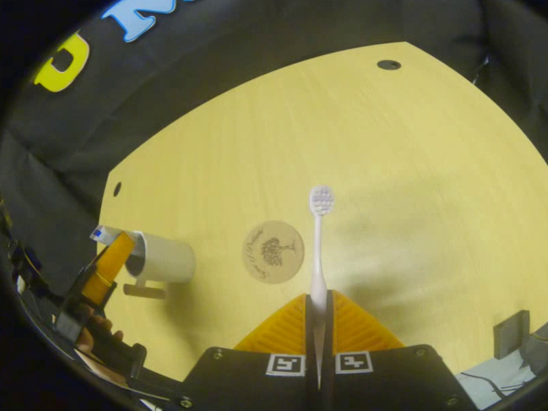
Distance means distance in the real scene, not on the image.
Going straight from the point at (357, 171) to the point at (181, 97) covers 56.8cm.
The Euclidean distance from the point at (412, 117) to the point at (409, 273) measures 27.6cm.
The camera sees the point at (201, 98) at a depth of 57.4cm.
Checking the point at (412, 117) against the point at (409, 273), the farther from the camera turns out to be the point at (412, 117).
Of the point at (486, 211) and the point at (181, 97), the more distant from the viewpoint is the point at (181, 97).
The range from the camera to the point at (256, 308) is 27.6cm.
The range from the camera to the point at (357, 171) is 29.5cm.
